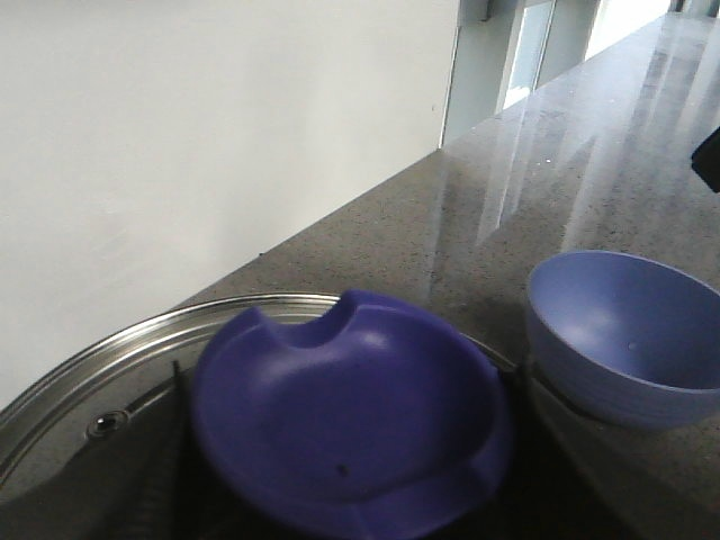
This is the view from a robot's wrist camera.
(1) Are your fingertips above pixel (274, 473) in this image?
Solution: Yes.
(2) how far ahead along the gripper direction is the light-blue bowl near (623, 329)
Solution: Around 27.4 centimeters to go.
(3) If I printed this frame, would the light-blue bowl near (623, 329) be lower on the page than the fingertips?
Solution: No.
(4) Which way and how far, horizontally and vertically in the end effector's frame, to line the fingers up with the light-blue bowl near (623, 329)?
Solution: You'd move 20.3 centimeters right and 13.4 centimeters down.
